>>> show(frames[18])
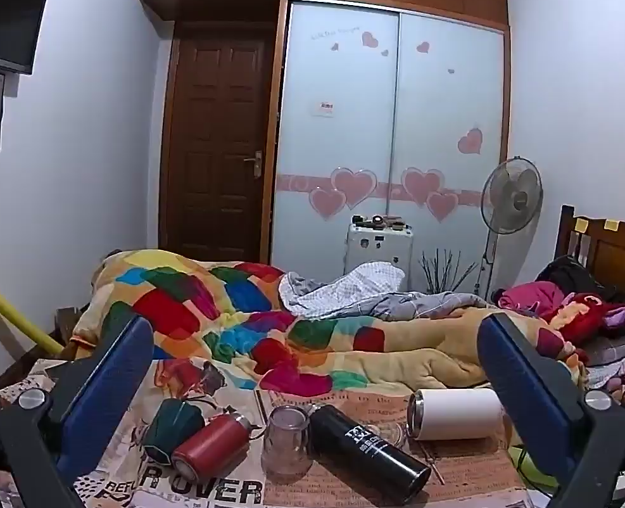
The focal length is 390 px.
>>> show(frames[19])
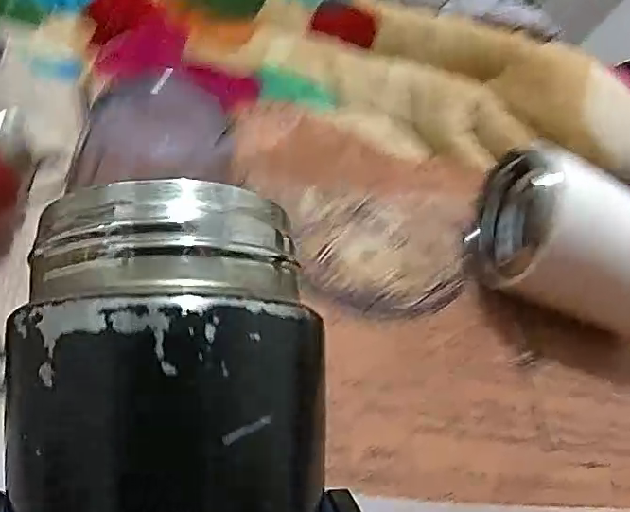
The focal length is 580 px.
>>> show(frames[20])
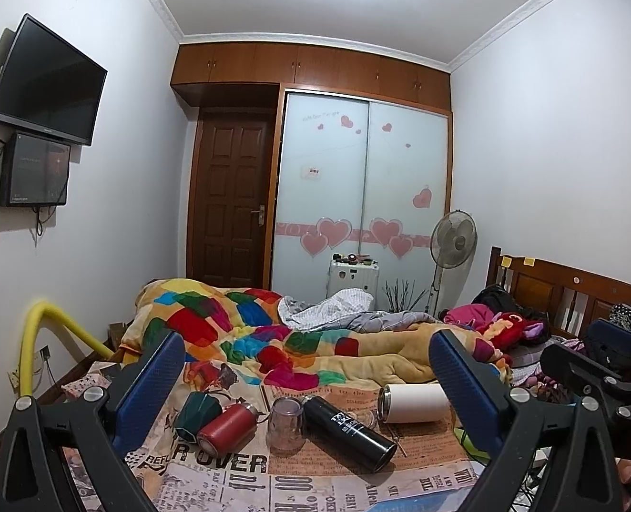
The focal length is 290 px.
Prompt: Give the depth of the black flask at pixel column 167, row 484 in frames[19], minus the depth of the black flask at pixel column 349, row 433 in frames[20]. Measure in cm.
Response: -34.2

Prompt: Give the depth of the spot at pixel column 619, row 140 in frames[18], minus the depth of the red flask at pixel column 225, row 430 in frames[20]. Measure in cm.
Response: 82.3

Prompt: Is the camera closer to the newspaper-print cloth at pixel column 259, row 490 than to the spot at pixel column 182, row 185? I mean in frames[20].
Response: yes

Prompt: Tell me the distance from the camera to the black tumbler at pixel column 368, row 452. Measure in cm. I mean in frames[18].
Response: 46.1

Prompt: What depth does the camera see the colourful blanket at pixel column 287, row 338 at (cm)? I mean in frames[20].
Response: 104.0

